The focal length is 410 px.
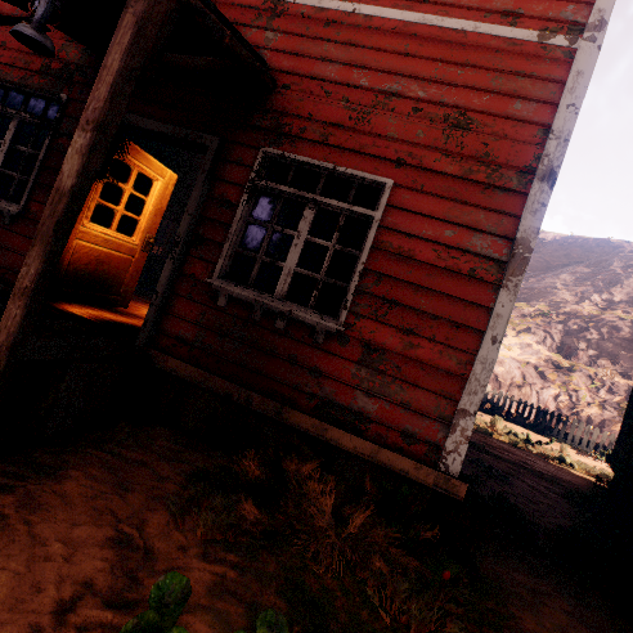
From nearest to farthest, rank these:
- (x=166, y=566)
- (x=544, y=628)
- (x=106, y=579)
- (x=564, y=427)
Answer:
1. (x=106, y=579)
2. (x=166, y=566)
3. (x=544, y=628)
4. (x=564, y=427)

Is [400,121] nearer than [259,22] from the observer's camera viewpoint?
Yes

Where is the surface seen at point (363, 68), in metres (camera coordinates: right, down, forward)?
(0.47, -2.50, 3.99)

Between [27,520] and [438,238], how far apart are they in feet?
11.7

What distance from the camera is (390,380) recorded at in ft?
12.4

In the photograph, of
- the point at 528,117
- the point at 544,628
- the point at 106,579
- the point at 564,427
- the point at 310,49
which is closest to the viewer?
the point at 106,579

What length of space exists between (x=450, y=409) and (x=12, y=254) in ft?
16.7

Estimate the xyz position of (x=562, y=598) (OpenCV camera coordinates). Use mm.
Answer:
(2103, 2396, 3704)

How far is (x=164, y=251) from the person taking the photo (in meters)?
11.6

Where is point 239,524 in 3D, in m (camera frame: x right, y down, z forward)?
(-0.51, 1.36, 2.82)

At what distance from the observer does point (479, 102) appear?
3729mm

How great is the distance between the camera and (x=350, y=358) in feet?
12.6

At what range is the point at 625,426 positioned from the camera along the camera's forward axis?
360 inches

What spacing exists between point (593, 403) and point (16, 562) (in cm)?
2388

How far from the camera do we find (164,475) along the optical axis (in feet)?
11.0

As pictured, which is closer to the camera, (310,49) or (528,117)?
(528,117)

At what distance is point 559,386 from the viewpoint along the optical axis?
21.5 meters

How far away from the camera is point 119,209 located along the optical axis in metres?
5.35

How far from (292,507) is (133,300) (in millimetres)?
6053

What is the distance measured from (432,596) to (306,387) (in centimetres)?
181

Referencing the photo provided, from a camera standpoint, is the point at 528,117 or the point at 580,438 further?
the point at 580,438

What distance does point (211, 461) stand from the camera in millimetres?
3852

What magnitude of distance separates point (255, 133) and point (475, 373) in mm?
3195
